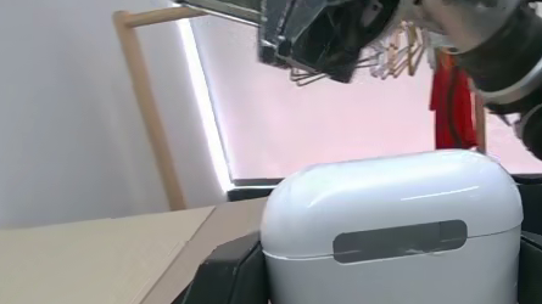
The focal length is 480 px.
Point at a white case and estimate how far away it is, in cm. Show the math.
Position in the image: (391, 252)
Edge pixels: (269, 275), (519, 246)
Apparent span = sqrt((519 - 269)^2 + (275 - 246)^2) = 252 px
Physical span: about 4.8 cm
Depth = focal length * physical span / apparent span = 480 * 4.8 / 252 = 9.1 cm
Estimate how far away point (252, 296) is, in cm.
8.8
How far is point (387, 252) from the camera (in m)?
0.09
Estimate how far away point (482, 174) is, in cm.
8.8
